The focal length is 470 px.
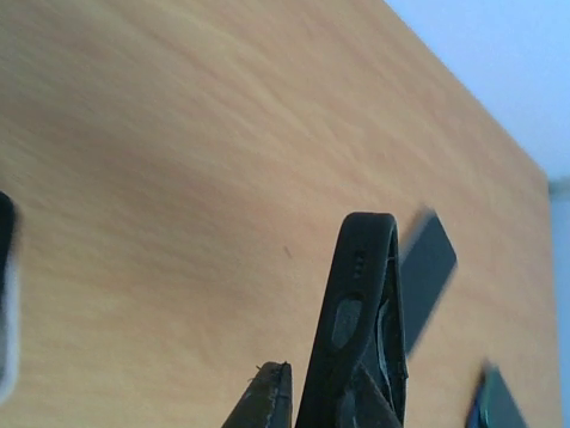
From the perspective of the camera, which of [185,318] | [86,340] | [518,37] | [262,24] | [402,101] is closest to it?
[86,340]

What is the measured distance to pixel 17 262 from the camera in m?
0.214

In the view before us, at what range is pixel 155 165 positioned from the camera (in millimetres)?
270

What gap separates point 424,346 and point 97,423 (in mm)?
310

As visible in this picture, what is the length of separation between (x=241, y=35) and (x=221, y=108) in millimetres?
63

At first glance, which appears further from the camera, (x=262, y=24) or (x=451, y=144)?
(x=451, y=144)

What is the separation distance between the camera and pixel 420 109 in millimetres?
505

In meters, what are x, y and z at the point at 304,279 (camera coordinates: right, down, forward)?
(0.014, 0.047, 0.339)

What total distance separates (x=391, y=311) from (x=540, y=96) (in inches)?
23.70

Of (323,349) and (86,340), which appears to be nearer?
(323,349)

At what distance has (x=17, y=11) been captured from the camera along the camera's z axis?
0.231m

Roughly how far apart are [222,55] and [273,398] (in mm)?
282

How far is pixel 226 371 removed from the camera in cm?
28.0

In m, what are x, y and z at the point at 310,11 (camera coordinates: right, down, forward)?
(0.021, -0.171, 0.394)

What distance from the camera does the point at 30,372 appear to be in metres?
0.210

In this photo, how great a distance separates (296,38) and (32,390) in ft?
0.986

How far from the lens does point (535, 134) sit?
27.37 inches

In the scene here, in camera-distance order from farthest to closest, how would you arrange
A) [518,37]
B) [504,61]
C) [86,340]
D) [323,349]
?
[504,61]
[518,37]
[86,340]
[323,349]

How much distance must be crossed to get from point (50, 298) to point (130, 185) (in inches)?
2.77

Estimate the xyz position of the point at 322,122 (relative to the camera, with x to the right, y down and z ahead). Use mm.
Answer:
(31, -75, 382)

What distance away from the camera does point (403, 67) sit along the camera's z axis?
19.42 inches

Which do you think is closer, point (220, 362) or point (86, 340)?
point (86, 340)

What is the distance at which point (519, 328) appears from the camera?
608 millimetres
